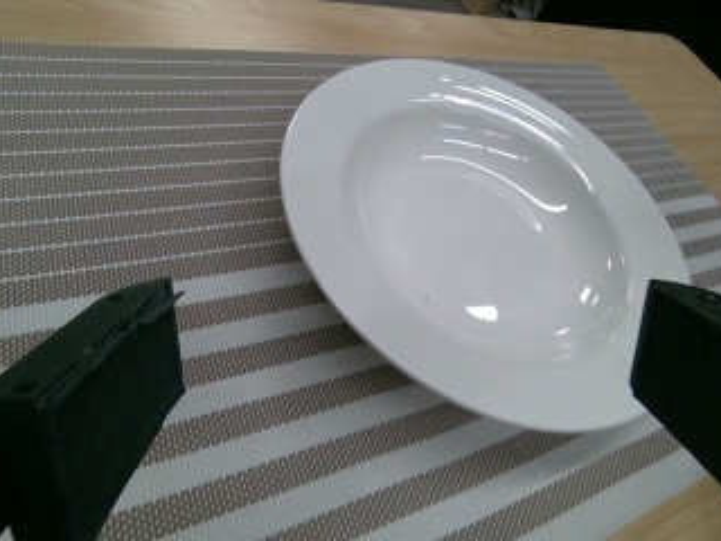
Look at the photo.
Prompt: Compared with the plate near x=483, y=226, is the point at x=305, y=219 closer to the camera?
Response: Yes

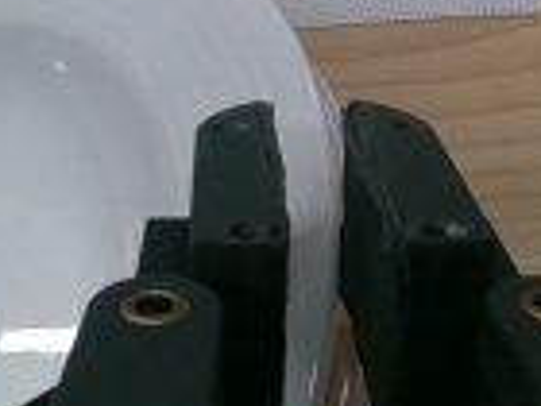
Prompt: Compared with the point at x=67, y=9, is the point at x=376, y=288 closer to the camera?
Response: Yes

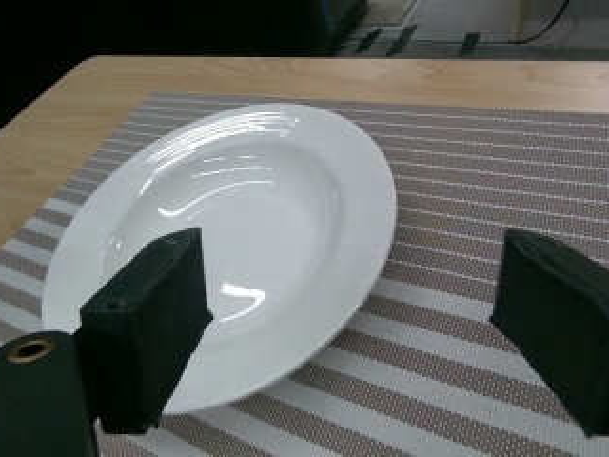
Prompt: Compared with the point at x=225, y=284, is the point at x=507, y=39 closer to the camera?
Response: No

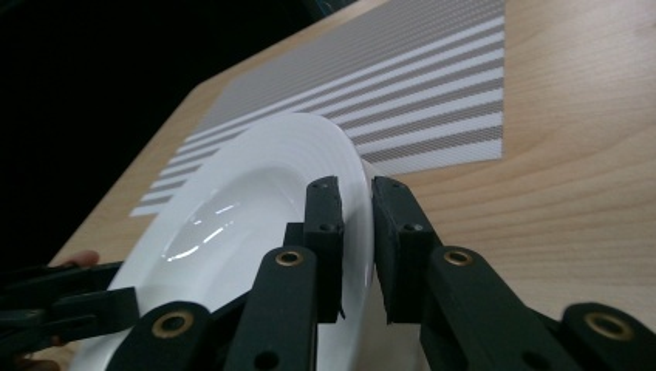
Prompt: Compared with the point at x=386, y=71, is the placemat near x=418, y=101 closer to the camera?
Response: Yes

